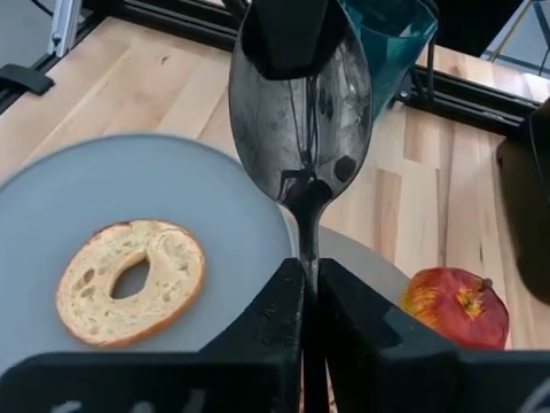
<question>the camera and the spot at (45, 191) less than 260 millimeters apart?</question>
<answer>No.</answer>
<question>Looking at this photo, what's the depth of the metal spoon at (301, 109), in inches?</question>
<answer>4.4 inches.</answer>
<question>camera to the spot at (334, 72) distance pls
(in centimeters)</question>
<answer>11.0 centimeters.</answer>
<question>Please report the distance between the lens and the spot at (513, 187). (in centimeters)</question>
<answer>42.3 centimeters.</answer>
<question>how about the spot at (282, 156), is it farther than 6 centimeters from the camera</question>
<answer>Yes.</answer>
